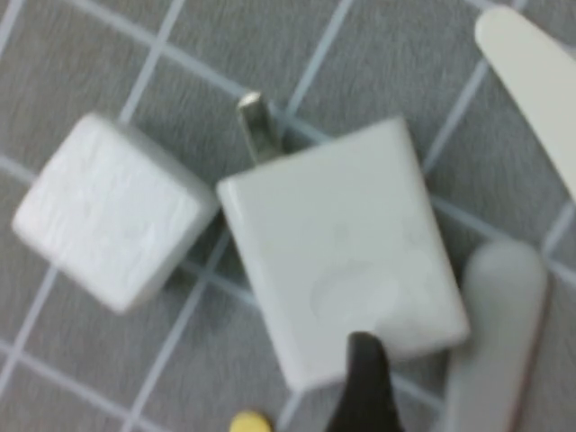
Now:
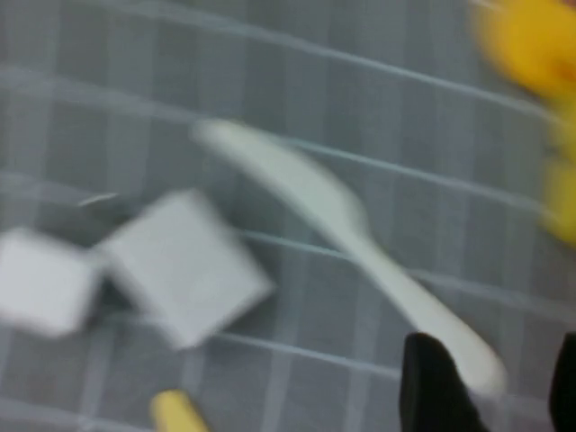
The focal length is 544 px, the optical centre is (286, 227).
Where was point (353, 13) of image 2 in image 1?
out of view
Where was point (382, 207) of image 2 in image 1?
out of view
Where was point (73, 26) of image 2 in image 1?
out of view
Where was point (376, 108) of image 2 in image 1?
out of view
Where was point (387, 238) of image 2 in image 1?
out of view
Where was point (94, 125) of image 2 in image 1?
out of view
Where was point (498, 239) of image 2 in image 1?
out of view
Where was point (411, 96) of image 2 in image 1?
out of view
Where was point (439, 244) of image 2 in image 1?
out of view
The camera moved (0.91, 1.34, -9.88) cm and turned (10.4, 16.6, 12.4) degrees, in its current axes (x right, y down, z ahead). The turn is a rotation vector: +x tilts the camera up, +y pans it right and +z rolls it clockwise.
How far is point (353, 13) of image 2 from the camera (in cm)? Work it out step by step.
Same point in image 1: out of view, so can't triangulate
Depth by eye ≈ 26.3 cm
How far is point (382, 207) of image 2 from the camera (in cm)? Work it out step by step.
Same point in image 1: out of view, so can't triangulate
Depth by eye ≈ 26.3 cm
